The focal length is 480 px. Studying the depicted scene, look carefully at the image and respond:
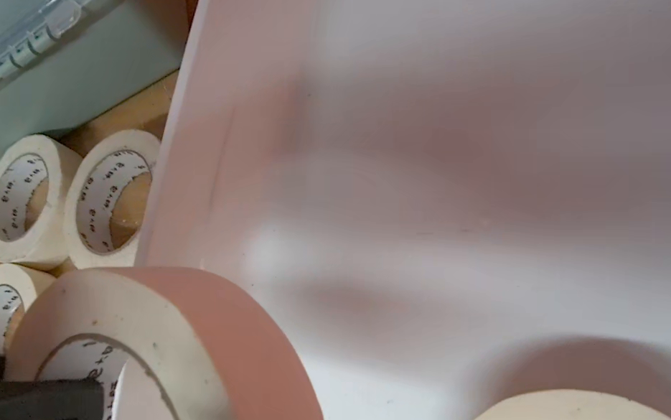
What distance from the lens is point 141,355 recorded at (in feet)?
0.455

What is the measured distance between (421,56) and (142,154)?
22.9 cm

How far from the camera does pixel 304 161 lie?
1.157ft

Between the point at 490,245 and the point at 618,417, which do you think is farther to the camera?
the point at 490,245

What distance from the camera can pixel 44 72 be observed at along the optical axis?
393 millimetres

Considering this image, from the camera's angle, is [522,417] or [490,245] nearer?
[522,417]

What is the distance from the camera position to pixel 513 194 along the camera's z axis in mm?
295

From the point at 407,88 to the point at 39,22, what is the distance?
26.8cm

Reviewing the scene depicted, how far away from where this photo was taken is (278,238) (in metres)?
0.339

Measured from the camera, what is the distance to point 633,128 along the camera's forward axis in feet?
0.941

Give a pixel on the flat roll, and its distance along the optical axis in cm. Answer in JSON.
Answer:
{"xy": [601, 416], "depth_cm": 21.4}

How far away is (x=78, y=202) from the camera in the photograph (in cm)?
39.0

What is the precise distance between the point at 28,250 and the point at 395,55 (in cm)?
34.5

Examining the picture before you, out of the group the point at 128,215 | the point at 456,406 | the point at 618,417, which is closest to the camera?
the point at 618,417

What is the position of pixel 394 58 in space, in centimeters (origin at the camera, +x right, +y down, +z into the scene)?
(3.5, -9.3, 35.4)

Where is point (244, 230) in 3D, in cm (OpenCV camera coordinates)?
(-6.9, 1.4, 35.0)

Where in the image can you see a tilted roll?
(169, 329)

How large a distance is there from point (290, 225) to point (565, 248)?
163 mm

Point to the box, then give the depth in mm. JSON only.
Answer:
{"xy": [541, 151], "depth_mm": 299}

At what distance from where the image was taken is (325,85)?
1.207 ft
